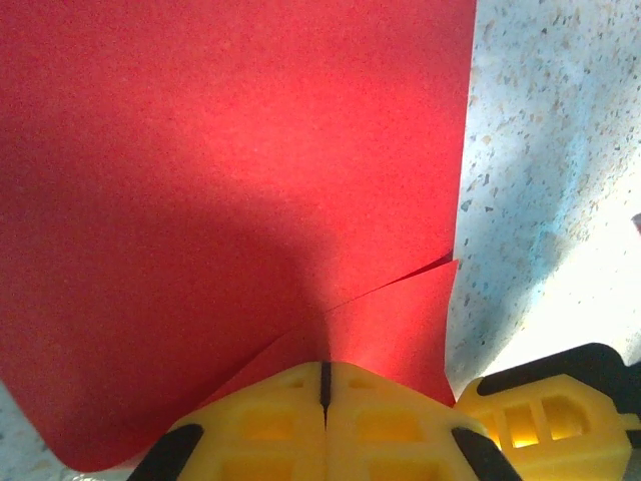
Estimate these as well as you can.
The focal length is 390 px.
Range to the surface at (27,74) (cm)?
4.5 cm or so.
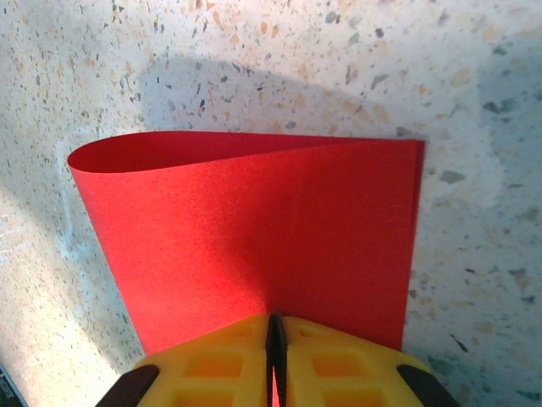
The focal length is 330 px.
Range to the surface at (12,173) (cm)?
20.8 cm or so.
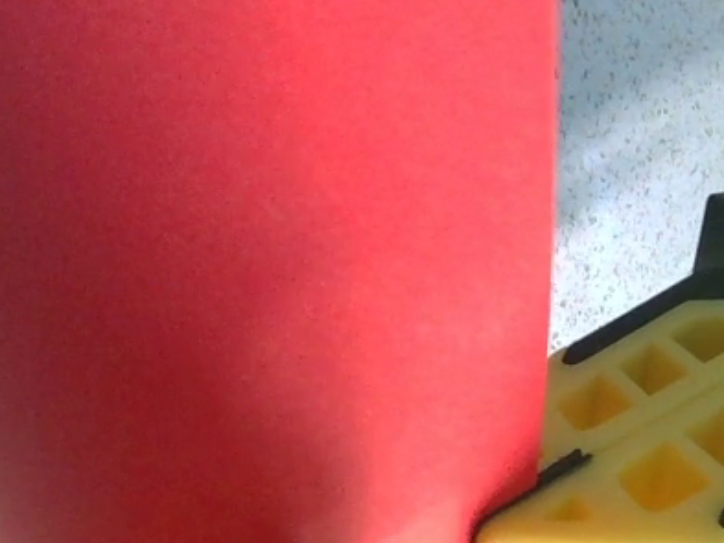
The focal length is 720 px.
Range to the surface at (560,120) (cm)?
22.7 cm or so.
